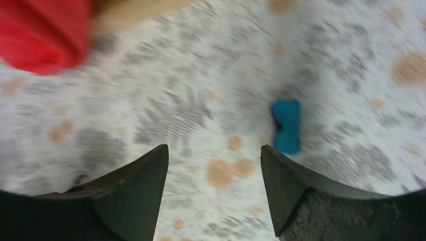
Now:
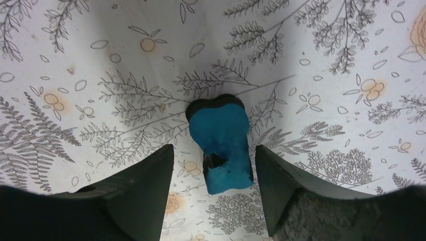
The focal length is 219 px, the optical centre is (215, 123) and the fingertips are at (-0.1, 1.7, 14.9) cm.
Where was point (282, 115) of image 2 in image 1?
[320, 114]
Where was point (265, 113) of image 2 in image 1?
[311, 112]
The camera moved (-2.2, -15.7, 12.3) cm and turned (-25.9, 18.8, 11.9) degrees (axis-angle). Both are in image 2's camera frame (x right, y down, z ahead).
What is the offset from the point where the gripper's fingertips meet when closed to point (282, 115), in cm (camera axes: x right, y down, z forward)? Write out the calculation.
In image 1: (320, 114)
Lens distortion: small
Without the rotation = (320, 114) rotated by (25.9, -18.8, -11.9) degrees = (234, -5)
Parallax in y = -5 - 115 = -120 px
Pixels from centre = -5 - 123 = -128 px
Depth = (focal length · move down - pixels from centre · move ahead) / parallax = (219 · (-15.7) - (-128) · 12.3) / (-120) = (-3438.3 - (-1574.4)) / (-120) = -1863.9 / (-120) = 15.5 cm
Right of the camera = (x - centre x) · depth / focal length = (282 - 215) · 15.5 / 219 = 4.7 cm
Down from the camera = (y - centre y) · depth / focal length = (115 - 123) · 15.5 / 219 = -0.6 cm
From the fingertips = (right, down, depth) - fingertips = (4.7, -0.6, 15.5) - (-0.1, 1.7, 14.9) = (4.8, -2.3, 0.6) cm
Would the fingertips close on that exact spot? no
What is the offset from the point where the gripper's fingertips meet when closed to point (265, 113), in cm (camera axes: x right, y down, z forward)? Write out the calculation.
In image 1: (311, 112)
Lens distortion: small
Without the rotation = (311, 112) rotated by (25.9, -18.8, -11.9) degrees = (226, -6)
Parallax in y = -6 - 113 = -119 px
Pixels from centre = -6 - 123 = -129 px
Depth = (focal length · move down - pixels from centre · move ahead) / parallax = (219 · (-15.7) - (-129) · 12.3) / (-119) = (-3438.3 - (-1586.7)) / (-119) = -1851.6 / (-119) = 15.6 cm
Right of the camera = (x - centre x) · depth / focal length = (265 - 215) · 15.6 / 219 = 3.6 cm
Down from the camera = (y - centre y) · depth / focal length = (113 - 123) · 15.6 / 219 = -0.7 cm
From the fingertips = (right, down, depth) - fingertips = (3.6, -0.7, 15.6) - (-0.1, 1.7, 14.9) = (3.7, -2.4, 0.7) cm
Would the fingertips close on that exact spot? no
